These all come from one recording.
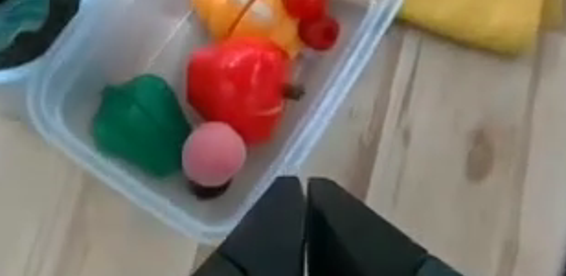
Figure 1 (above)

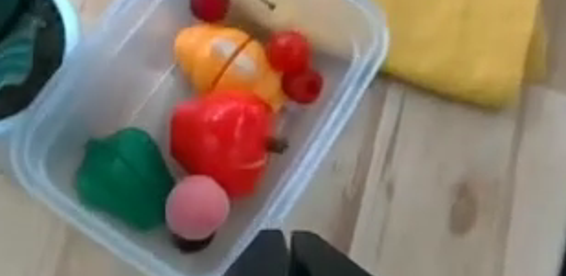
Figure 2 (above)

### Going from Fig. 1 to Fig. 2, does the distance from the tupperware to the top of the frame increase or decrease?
Increase

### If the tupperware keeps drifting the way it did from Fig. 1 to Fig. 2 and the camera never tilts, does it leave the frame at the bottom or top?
Bottom

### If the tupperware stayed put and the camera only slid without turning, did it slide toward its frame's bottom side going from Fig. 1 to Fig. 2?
No

